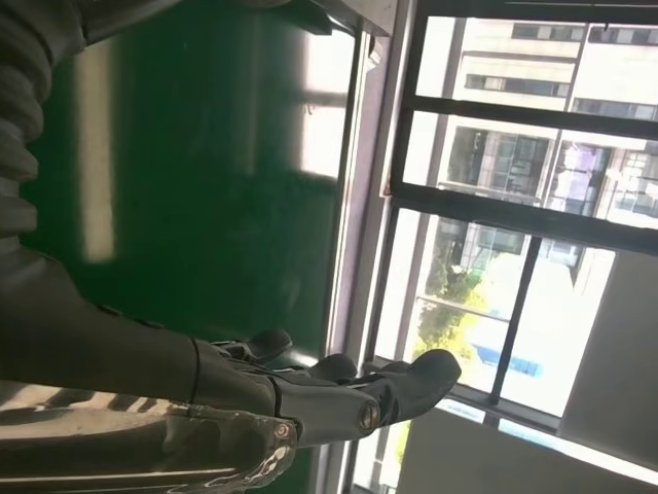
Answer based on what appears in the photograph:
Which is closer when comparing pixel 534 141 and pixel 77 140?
pixel 77 140

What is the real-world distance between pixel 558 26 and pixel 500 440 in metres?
2.413

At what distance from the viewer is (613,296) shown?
2.370 metres

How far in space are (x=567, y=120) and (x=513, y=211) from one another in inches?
22.35

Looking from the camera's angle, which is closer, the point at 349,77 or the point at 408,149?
the point at 349,77

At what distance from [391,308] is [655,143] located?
1.819 m

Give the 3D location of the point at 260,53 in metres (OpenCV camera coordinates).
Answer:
(-0.083, -0.235, 0.540)

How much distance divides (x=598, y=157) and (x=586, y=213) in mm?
308

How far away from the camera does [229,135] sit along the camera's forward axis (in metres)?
0.523

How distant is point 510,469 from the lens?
263.1cm

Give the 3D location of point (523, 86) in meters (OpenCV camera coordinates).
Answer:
(1.118, -0.917, 2.512)

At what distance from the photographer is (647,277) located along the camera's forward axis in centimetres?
229.4

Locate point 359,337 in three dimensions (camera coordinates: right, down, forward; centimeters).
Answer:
(20.1, 59.2, 290.2)

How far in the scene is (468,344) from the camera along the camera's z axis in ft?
9.602

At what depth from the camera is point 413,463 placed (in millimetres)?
2890

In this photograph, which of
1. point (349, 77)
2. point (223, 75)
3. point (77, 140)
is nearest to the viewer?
point (77, 140)

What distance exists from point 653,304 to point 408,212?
146.3 cm

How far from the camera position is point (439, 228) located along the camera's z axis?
9.471ft

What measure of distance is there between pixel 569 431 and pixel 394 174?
1849 millimetres

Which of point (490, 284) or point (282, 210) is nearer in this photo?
point (282, 210)

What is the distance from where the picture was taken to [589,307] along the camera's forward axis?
253.9 cm

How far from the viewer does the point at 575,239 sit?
2.448 metres

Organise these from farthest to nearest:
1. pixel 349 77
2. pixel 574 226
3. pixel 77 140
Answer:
pixel 574 226
pixel 349 77
pixel 77 140
